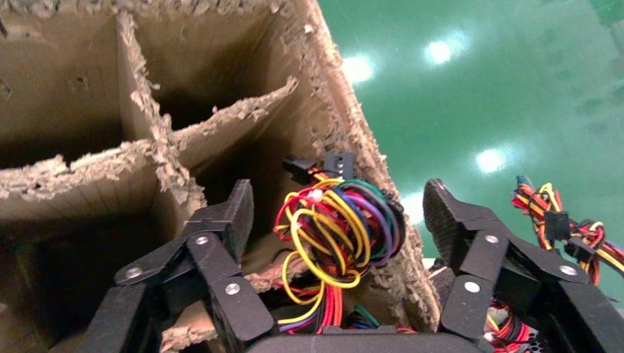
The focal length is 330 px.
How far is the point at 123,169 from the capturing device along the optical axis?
0.163 meters

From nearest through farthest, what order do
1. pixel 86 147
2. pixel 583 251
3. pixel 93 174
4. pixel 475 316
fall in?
pixel 475 316
pixel 93 174
pixel 583 251
pixel 86 147

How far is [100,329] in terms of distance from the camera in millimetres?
76

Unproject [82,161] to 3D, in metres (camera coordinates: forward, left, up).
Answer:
(0.155, 0.107, 0.007)

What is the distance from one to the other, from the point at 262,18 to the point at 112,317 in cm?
19.6

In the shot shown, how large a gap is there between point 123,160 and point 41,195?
36 mm

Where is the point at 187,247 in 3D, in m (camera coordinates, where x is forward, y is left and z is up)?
(0.107, 0.040, -0.023)

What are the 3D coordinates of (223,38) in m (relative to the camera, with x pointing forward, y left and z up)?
(0.223, 0.059, 0.092)

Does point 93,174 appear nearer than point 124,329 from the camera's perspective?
No

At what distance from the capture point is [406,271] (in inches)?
7.60

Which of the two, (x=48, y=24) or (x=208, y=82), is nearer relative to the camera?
(x=48, y=24)

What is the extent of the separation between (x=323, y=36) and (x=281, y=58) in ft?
0.129

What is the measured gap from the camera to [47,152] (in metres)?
0.313

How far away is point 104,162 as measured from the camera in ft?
0.522

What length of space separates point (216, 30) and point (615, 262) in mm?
319

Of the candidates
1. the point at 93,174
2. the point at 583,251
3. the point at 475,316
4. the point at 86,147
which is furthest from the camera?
the point at 86,147

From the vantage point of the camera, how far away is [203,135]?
18.0cm

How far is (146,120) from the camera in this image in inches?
6.70

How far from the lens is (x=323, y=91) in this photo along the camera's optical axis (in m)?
0.211

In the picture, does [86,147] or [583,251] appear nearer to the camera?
[583,251]

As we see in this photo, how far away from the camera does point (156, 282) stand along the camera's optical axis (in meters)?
0.095

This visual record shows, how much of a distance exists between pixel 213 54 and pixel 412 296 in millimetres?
209

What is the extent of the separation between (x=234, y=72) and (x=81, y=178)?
155mm
